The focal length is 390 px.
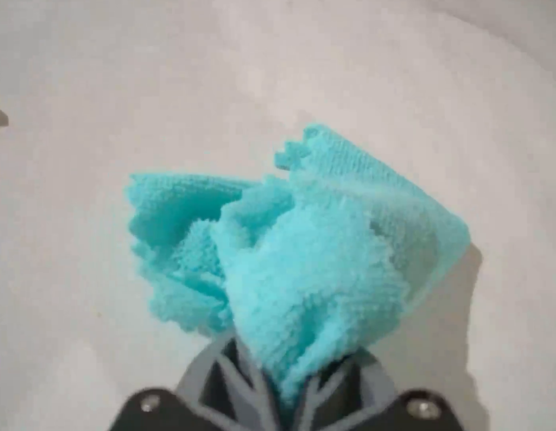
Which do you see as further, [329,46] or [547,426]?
[329,46]

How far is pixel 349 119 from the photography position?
0.192 metres

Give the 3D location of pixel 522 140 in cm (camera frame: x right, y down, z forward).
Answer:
(14.7, -4.6, 21.6)

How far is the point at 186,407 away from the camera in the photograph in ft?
0.232

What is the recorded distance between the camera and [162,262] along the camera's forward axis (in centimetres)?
12.2

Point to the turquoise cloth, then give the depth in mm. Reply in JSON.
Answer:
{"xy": [285, 253], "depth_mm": 90}

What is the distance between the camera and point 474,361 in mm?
131

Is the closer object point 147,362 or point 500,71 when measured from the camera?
point 147,362

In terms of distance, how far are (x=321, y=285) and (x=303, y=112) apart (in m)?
0.122

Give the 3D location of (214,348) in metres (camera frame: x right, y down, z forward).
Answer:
(-0.016, 0.033, 0.093)

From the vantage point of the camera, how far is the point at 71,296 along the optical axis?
118 mm

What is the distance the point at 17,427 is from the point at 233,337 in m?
0.066

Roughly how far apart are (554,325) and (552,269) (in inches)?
1.17

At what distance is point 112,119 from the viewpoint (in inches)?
6.35

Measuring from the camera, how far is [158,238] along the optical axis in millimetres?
123

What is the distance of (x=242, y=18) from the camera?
22.5 cm

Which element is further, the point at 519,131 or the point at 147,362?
the point at 519,131

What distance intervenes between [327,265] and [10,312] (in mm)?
98
